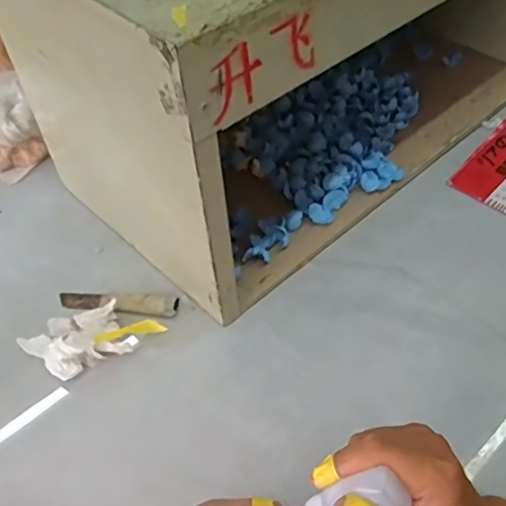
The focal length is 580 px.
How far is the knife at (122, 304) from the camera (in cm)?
55.6
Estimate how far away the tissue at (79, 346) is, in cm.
51.4
